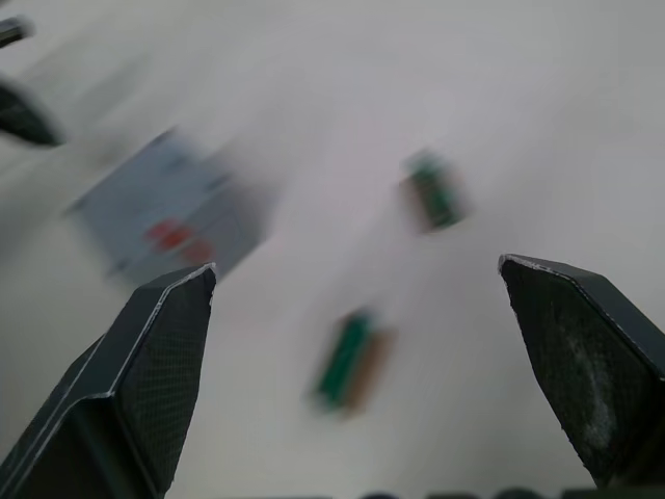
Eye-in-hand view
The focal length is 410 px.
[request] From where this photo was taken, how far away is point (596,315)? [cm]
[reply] approximately 6.7 centimeters
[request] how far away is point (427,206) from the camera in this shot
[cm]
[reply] approximately 23.4 centimeters
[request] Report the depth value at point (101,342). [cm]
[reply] approximately 6.4 centimeters
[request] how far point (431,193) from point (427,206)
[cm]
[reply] approximately 0.9 centimeters
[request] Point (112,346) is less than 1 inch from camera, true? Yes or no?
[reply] no
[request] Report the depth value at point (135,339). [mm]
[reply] approximately 64 millimeters
